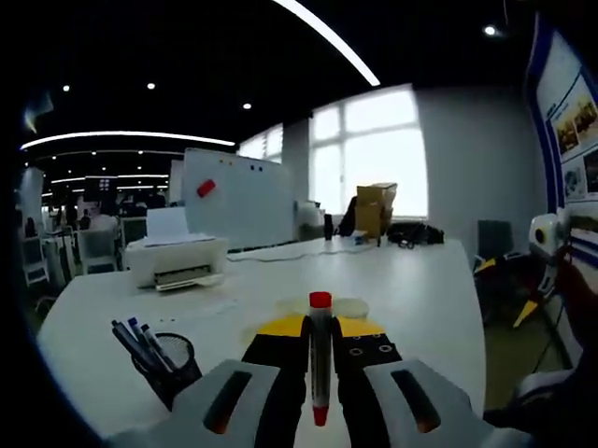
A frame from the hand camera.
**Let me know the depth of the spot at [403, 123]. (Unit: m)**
About 2.05 m.

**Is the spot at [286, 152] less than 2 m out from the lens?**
Nope.

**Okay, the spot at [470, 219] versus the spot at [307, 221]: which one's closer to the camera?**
The spot at [470, 219].

